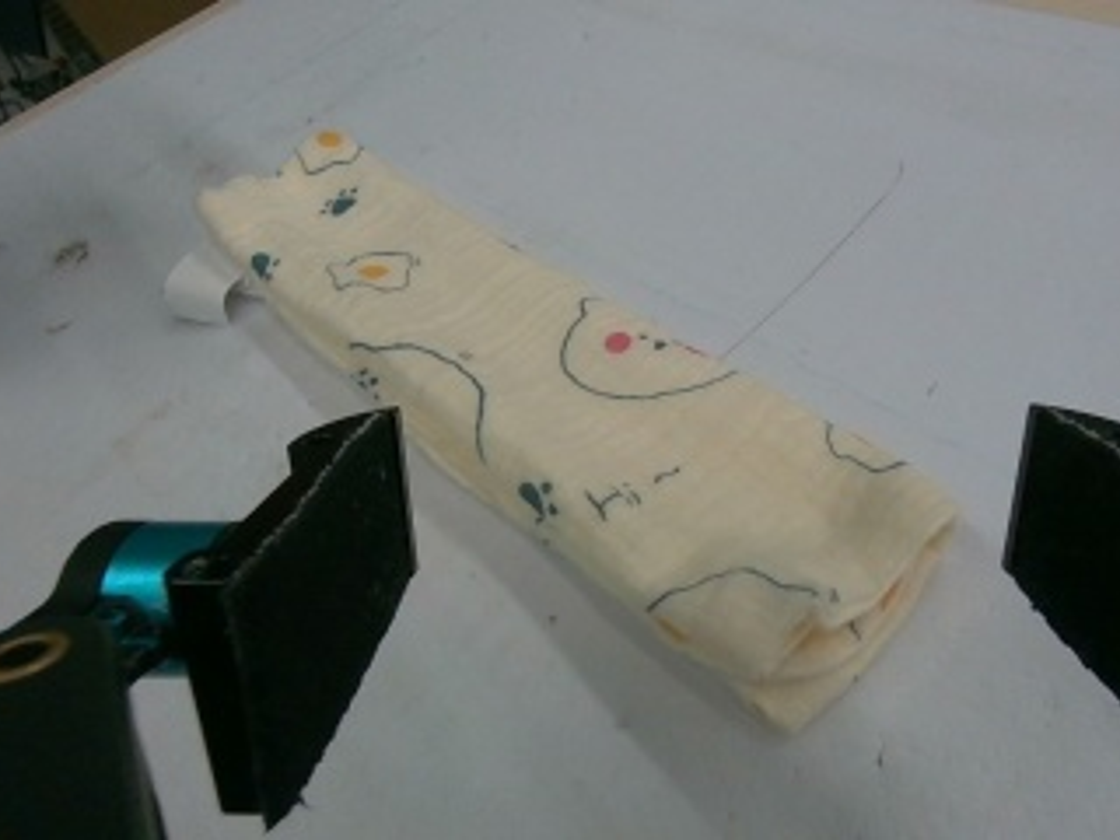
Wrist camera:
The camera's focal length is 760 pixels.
**Which would be easier to squeeze onto a nearly full shelf, the white care tag at <204, 278> or the fabric at <757, 526>?**
the white care tag

**Standing equally far from each, which of the white care tag at <204, 278> or the fabric at <757, 526> would call for the longer focal length to fill the shot?**
the white care tag

